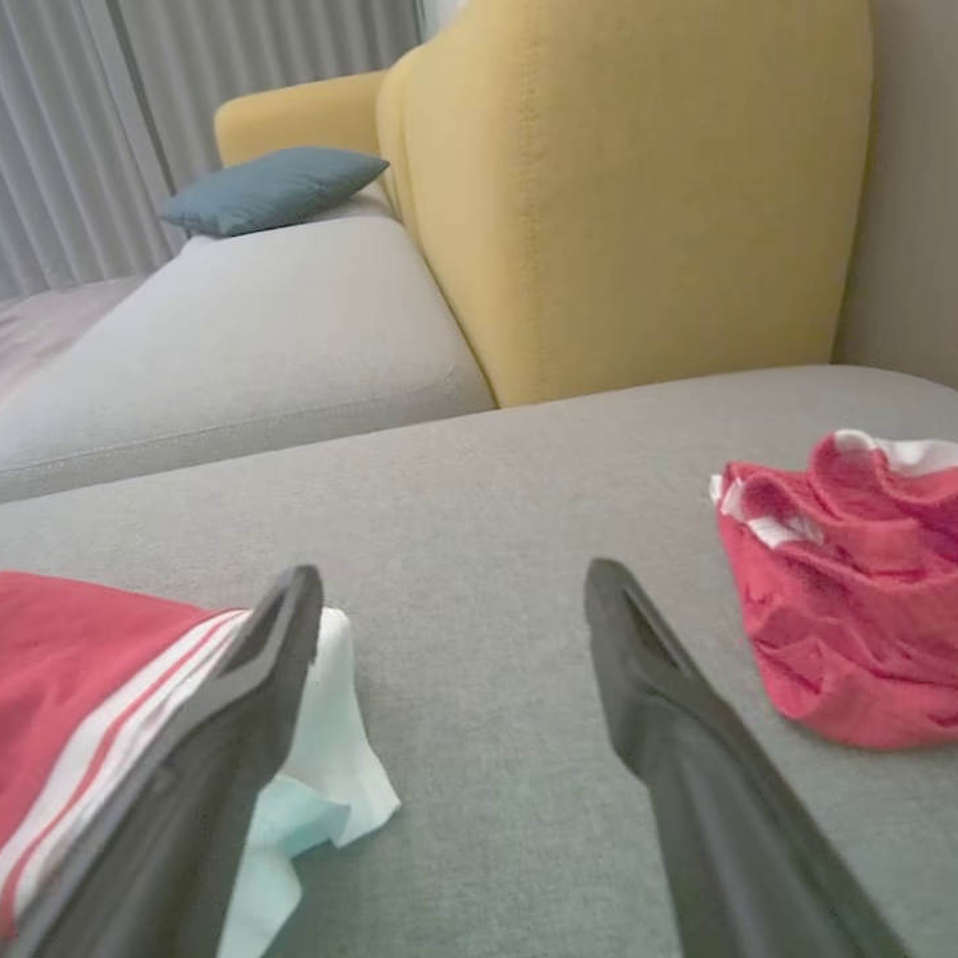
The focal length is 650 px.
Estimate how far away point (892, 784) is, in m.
0.20
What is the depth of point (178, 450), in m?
0.64
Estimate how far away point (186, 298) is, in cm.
99.4
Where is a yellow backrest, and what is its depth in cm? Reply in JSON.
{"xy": [624, 137], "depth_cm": 49.0}
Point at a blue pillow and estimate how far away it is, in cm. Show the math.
Location: (264, 194)
Edges: (175, 224), (377, 157)
Size in pixels = sqrt((377 - 175)**2 + (224 - 157)**2) = 213 px
True size ~ 56.0 cm
Depth = focal length * true size / size in pixels = 650 * 56.0 / 213 = 170.9 cm
